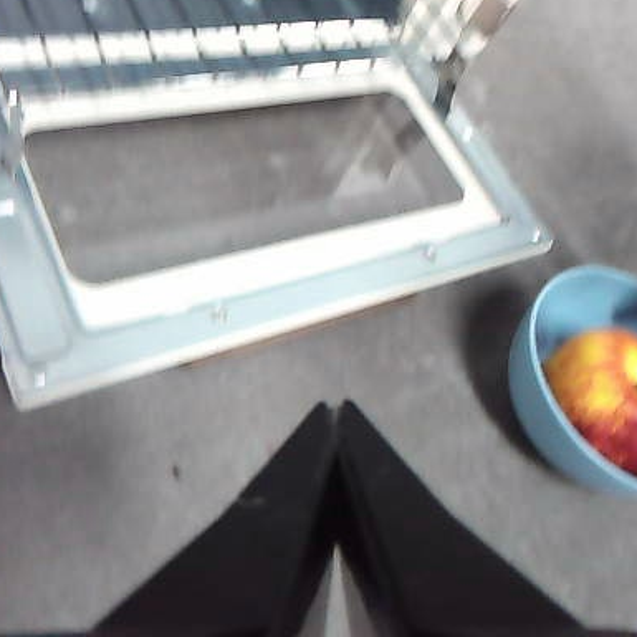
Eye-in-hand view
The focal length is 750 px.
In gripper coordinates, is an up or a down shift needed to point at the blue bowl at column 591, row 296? It's down in the gripper's frame.
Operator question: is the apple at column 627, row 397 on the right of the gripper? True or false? true
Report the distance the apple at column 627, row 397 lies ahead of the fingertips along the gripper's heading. Around 20.8 cm to go.
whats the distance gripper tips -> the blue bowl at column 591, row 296 About 33.9 cm straight-line.
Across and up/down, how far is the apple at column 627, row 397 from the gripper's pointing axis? Move the gripper 13.9 cm right and 12.7 cm down.
